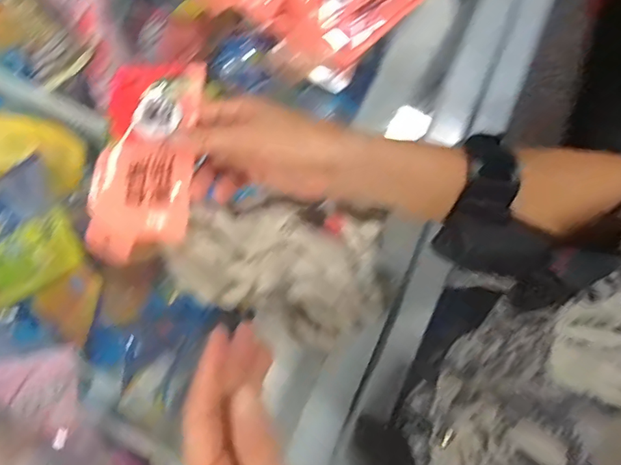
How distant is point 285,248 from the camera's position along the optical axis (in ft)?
1.149

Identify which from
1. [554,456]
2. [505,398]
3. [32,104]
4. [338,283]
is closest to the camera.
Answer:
[554,456]

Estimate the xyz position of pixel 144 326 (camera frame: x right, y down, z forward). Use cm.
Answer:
(-17.2, 9.6, 49.7)

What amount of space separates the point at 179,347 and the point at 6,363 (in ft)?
0.546

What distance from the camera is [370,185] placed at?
34.2 cm

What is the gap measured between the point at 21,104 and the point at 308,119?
0.398 meters

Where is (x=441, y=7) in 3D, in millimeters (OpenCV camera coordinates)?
(116, -208, 460)

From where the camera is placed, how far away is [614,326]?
0.257 metres

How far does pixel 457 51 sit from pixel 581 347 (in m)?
0.308

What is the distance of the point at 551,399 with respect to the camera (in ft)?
0.894

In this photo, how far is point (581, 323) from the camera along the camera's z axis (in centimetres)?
26.7

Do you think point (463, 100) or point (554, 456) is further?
point (463, 100)

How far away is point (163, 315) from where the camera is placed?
49.9 cm

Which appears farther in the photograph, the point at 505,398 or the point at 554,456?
the point at 505,398

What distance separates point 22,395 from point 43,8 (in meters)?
0.440

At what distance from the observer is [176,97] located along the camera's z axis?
354mm

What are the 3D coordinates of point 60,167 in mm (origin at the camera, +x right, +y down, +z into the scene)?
(-286, -74, 518)

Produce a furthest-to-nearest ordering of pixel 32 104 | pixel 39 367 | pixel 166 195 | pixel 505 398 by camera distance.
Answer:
1. pixel 32 104
2. pixel 39 367
3. pixel 166 195
4. pixel 505 398

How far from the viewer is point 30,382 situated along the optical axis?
442 mm

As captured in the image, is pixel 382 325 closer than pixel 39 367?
Yes

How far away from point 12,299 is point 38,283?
0.098ft

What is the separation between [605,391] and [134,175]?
0.932 ft

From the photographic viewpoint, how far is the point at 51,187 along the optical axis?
0.508 m
